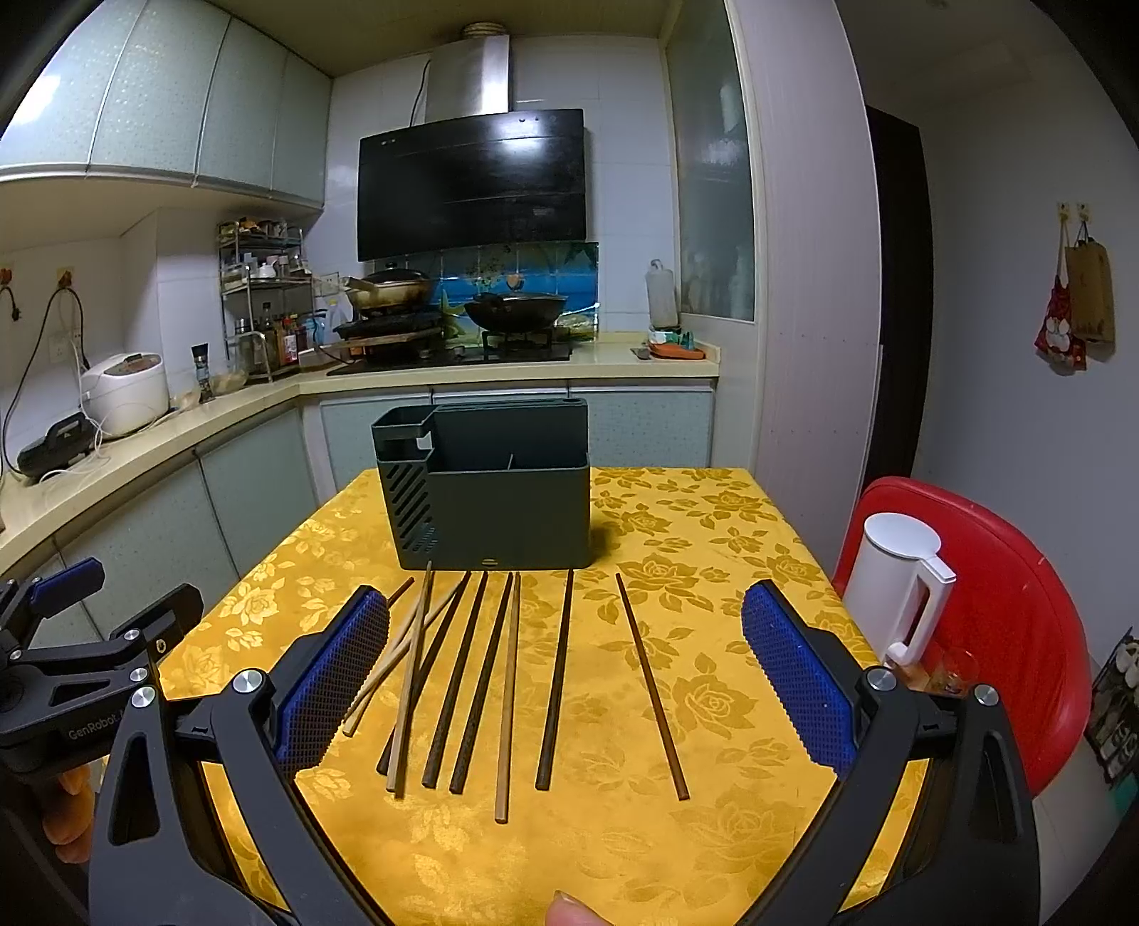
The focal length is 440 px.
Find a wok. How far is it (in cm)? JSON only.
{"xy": [516, 313], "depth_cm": 119.7}
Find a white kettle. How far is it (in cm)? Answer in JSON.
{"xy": [899, 564], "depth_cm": 46.1}
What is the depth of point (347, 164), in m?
1.327
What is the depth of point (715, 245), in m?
1.034
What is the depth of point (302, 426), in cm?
116.2
